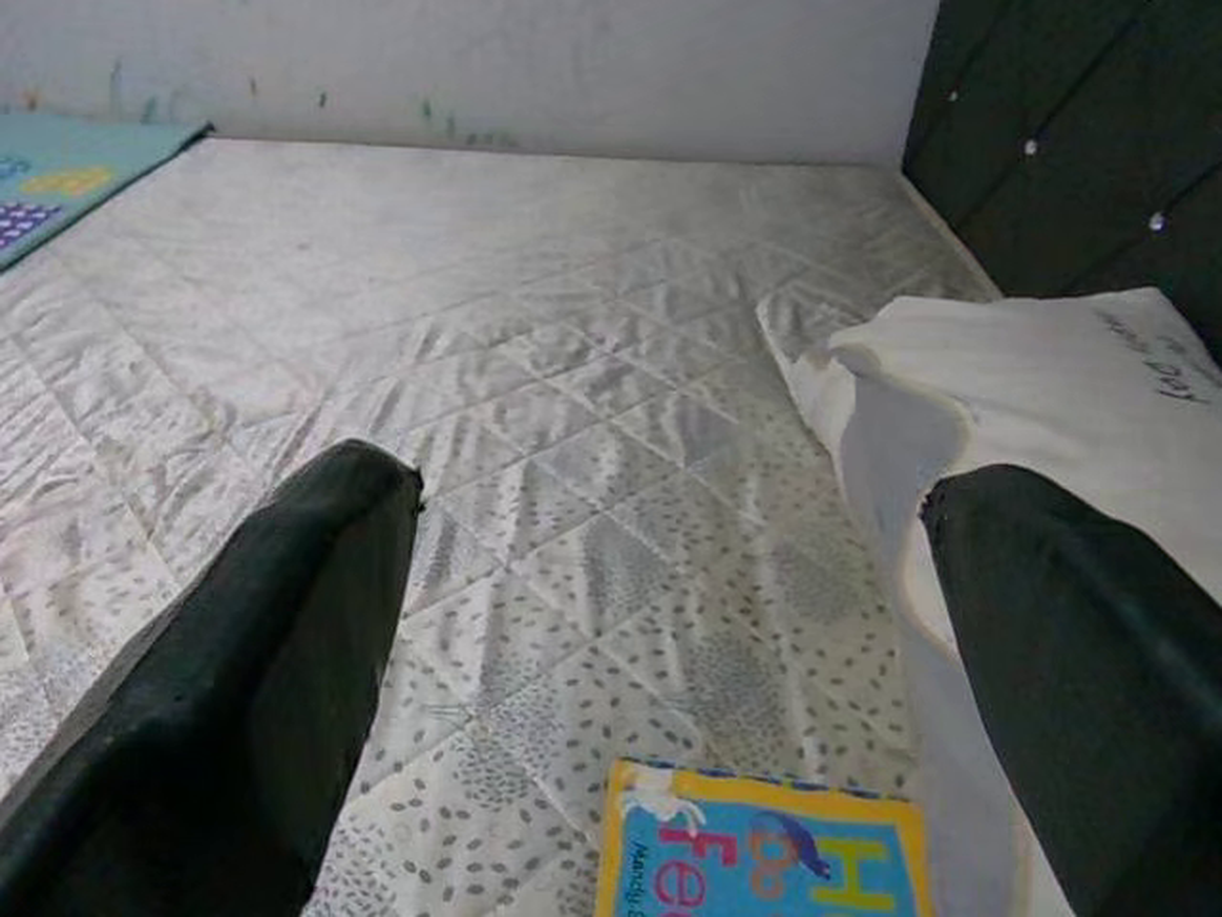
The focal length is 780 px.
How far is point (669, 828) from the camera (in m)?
0.431
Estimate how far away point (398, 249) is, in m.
1.033
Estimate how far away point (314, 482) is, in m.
0.080
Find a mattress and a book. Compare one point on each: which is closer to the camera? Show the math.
Mattress: at (642, 577), depth: about 58.5 cm
Book: at (697, 841), depth: about 42.7 cm
Compare the depths: 42.7 < 58.5
Answer: book
